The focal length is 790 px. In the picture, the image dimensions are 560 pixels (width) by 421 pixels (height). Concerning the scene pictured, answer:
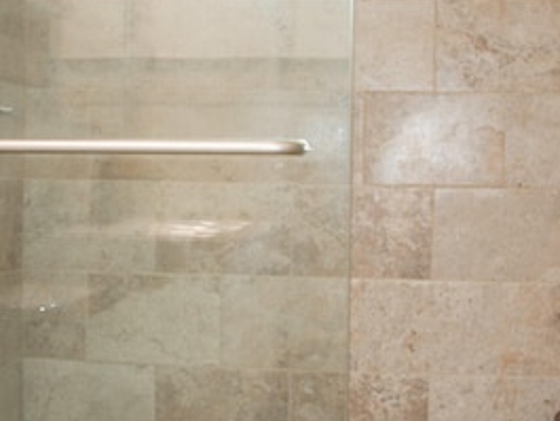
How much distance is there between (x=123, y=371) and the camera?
143 cm

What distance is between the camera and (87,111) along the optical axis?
4.58 ft

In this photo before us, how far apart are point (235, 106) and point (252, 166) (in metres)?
0.11

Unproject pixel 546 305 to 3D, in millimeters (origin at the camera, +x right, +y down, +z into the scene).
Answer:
(664, 236, 1967)

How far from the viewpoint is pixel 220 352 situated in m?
1.43

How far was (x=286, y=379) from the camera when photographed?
55.9 inches

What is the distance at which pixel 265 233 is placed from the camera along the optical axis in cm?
141

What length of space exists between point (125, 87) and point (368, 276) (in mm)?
878

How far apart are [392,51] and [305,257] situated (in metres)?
0.76

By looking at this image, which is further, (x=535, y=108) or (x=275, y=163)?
(x=535, y=108)

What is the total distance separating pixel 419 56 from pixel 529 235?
525 millimetres

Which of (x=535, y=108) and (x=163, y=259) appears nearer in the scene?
(x=163, y=259)

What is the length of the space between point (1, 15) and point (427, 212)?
42.9 inches

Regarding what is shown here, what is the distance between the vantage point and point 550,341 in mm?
1968

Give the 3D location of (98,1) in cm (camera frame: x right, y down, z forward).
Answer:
(-32, -37, 139)

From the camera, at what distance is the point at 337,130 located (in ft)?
4.62

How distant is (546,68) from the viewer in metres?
1.94

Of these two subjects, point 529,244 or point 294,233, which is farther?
point 529,244

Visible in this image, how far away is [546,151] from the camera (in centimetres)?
195

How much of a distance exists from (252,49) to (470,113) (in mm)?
789

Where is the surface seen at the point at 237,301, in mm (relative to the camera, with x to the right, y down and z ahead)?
(-74, 160, 1421)
